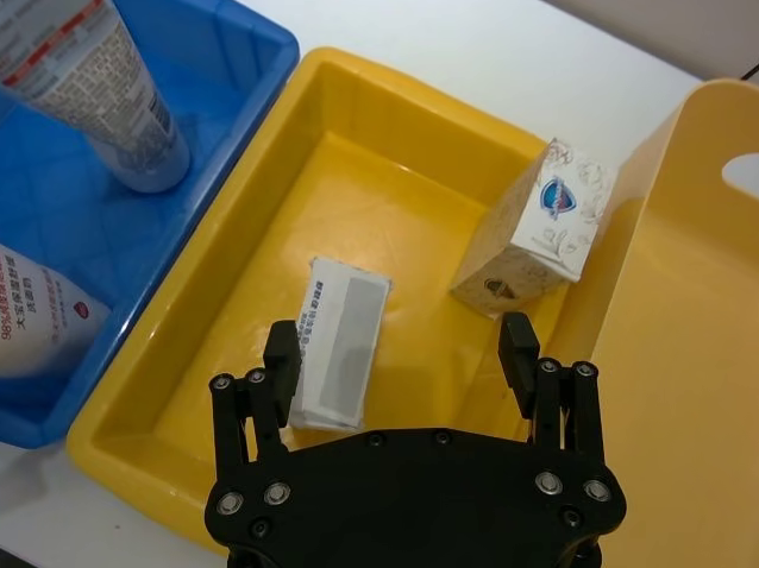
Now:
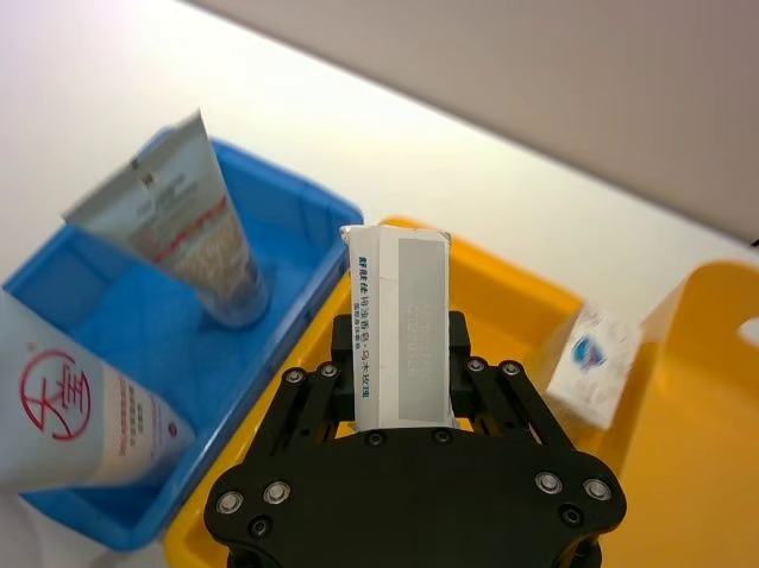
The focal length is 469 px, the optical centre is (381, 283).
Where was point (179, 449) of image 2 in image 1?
[91, 331]
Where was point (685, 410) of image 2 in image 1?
[644, 266]
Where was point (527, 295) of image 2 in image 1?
[490, 139]
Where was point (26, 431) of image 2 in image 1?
out of view
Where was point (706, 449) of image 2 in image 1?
[660, 303]
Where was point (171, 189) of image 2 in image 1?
out of view
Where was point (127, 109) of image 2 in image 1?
out of view
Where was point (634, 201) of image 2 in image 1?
[609, 39]
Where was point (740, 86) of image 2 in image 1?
out of view
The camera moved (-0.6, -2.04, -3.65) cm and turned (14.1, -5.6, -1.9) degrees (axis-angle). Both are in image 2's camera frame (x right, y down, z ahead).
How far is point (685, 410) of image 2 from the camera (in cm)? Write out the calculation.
Match in image 1: (644, 266)
Lens distortion: small
Without the rotation = (644, 266) rotated by (-14.1, 5.6, 1.9) degrees = (714, 396)
Shift in x = 714 - 685 = 29 px
Pixels from centre = 714 - 381 = 333 px
Depth = (focal length * move right - pixels from centre * move ahead) / shift = (469 * (-0.6) - 333 * (-3.65)) / 29 = (-281.4 - (-1215.45)) / 29 = 934.05 / 29 = 32.2 cm
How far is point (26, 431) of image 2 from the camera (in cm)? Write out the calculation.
Match in image 1: out of view, so can't triangulate
Depth by eye: about 16.6 cm
